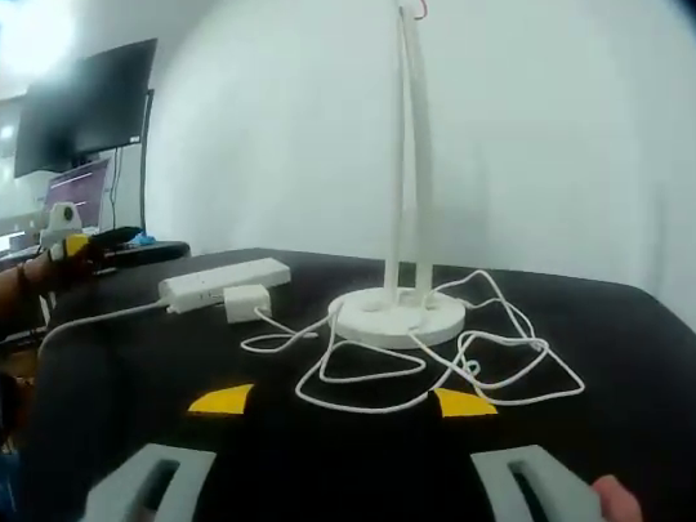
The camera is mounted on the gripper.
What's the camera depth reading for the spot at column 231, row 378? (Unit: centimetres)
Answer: 17.5
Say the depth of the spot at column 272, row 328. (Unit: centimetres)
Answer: 27.0
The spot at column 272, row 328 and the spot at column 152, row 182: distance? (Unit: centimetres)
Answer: 227.2
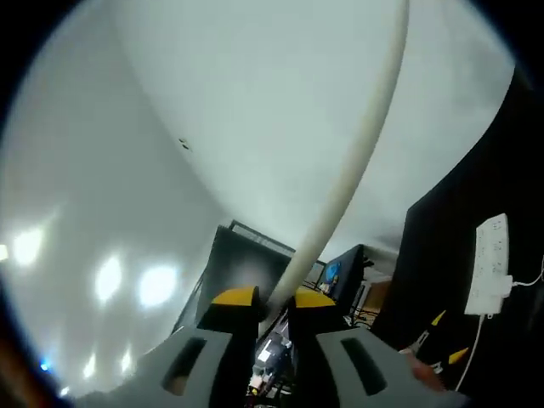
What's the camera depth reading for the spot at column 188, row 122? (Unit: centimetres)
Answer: 98.8
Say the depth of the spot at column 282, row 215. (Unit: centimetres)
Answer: 161.0
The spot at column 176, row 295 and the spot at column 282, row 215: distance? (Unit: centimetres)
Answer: 203.6
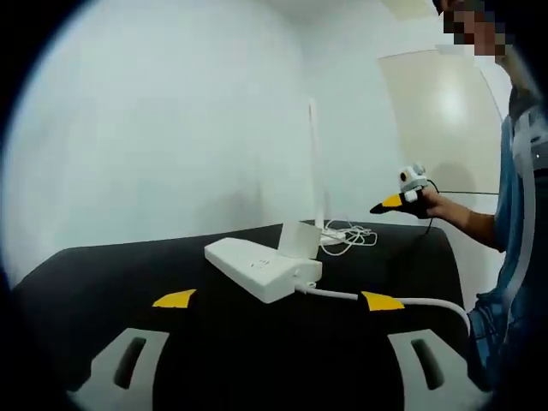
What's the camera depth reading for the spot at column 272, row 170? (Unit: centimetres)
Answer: 81.5
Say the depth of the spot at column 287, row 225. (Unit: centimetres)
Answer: 26.0
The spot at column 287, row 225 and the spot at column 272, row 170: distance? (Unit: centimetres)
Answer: 59.2
